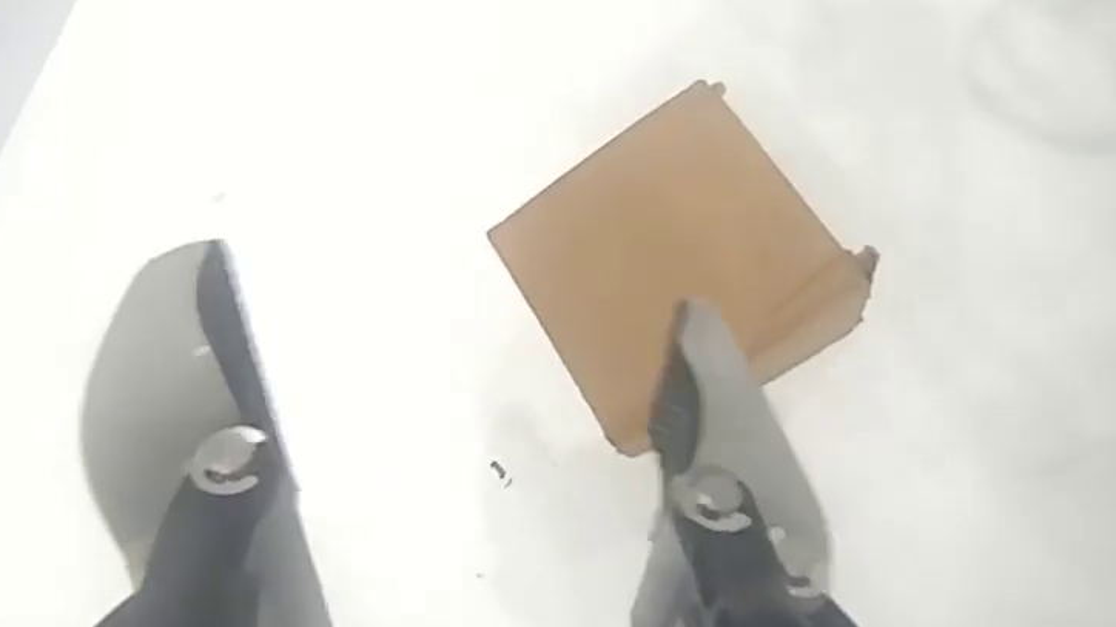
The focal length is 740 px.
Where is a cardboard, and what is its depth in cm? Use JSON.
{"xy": [680, 208], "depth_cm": 21.3}
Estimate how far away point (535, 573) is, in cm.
29.4
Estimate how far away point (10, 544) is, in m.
0.41
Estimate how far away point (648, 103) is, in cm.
30.9
